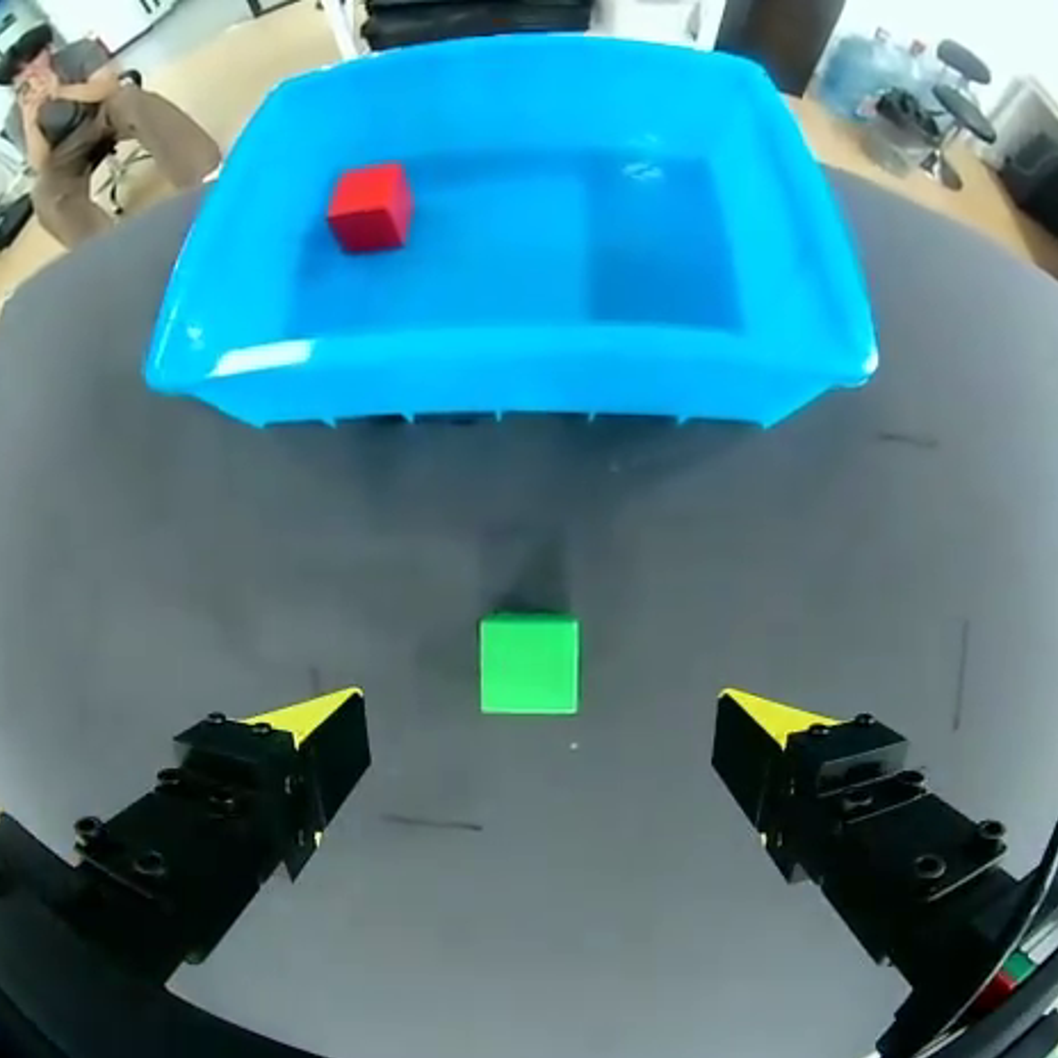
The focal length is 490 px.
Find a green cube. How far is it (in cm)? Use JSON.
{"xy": [530, 650], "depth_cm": 14.3}
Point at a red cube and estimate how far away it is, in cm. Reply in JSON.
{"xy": [368, 215], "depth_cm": 15.8}
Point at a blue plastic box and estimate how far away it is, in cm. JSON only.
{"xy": [632, 245], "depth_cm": 18.4}
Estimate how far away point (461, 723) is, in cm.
16.8
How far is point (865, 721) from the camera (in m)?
0.077
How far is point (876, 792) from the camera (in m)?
0.060
